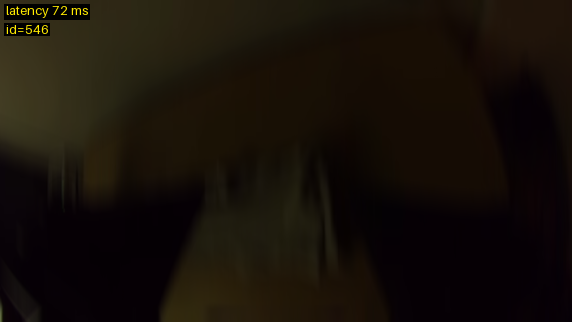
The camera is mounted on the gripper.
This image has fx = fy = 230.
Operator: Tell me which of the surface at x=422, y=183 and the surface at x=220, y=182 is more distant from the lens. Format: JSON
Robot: {"result": "surface at x=220, y=182"}
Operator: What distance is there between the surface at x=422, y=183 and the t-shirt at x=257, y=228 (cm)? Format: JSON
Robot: {"result_cm": 26.1}
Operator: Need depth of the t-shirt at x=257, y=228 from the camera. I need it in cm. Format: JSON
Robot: {"result_cm": 34.5}
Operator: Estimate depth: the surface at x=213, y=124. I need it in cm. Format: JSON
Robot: {"result_cm": 42.9}
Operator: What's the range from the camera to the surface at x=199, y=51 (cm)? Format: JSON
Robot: {"result_cm": 41.2}
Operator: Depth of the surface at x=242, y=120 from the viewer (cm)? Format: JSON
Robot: {"result_cm": 40.7}
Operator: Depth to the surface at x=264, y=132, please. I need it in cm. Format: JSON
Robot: {"result_cm": 38.7}
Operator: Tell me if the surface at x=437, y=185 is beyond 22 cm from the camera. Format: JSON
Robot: {"result": true}
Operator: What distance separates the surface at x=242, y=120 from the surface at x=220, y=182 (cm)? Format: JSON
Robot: {"result_cm": 12.1}
